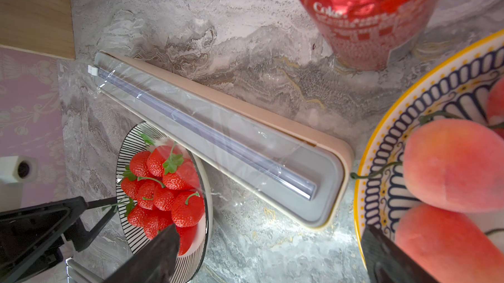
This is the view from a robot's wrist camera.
<question>Which way and how far, on each of its three axes, should the hand travel to reach the red can at <370, 5>?</question>
<answer>0.035 m to the right; 0.095 m up; 0.014 m forward</answer>
<question>Left/right offset of the plastic wrap at <290, 171> with respect to the end effector?</question>
<answer>0.016 m to the right</answer>
<question>Distance and direction, both horizontal and vertical, from the gripper's aim to the plate at <453, 88>?</question>
<answer>0.113 m to the right; 0.058 m up</answer>
<question>In the eye-in-hand camera, how far vertically is the plastic wrap at <290, 171> from the gripper's approach line?</question>
<answer>0.002 m up</answer>
